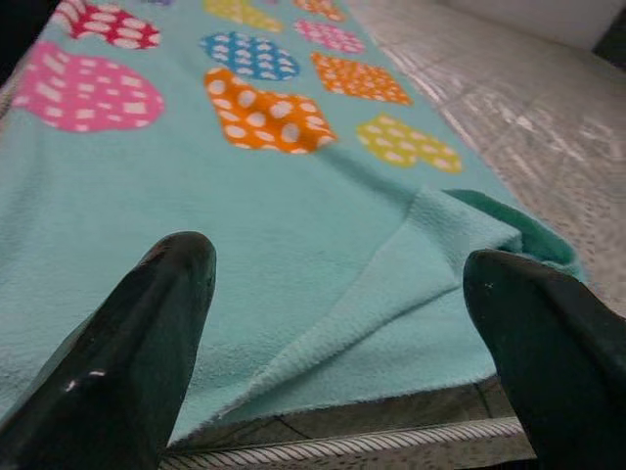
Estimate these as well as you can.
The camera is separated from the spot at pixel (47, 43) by 14.6 inches.
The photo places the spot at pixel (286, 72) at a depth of 20.2 inches.
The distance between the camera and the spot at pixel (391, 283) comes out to 10.7 inches.
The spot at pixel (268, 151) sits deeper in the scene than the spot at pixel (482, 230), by 1.9 inches.
